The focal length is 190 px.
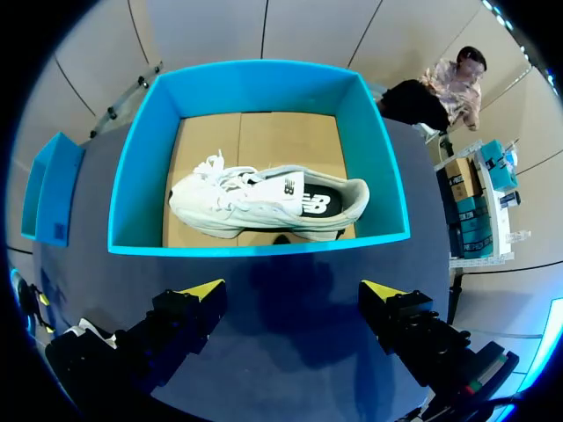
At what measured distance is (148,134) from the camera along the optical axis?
207 mm

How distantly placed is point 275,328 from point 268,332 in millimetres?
15

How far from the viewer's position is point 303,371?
10.36 inches

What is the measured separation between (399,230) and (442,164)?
1345mm

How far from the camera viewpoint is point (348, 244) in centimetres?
18.2

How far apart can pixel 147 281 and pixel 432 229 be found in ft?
2.116

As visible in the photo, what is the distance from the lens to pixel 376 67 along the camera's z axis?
4.095 feet

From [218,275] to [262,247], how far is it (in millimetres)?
164

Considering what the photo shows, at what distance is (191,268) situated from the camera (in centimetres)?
27.4

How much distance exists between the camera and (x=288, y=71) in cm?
24.9

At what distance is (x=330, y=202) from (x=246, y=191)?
13.3 cm

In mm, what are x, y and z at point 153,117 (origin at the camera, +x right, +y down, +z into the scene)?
(-235, -165, 210)

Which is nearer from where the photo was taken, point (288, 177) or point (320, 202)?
point (288, 177)

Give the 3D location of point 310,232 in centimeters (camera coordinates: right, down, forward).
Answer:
(2.3, 2.4, 26.8)

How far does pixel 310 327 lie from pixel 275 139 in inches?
14.15

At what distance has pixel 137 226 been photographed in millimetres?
196

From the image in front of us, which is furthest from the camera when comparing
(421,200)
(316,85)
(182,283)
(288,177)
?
(421,200)

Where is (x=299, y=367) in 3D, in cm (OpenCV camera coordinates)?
(1.0, 28.8, 26.4)

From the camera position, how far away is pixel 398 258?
34.1 centimetres

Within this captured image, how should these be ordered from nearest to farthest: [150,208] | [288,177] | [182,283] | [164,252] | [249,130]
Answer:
[164,252]
[288,177]
[150,208]
[182,283]
[249,130]

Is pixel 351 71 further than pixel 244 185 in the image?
Yes

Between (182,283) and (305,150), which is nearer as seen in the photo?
(182,283)

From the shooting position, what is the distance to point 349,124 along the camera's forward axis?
1.049 feet
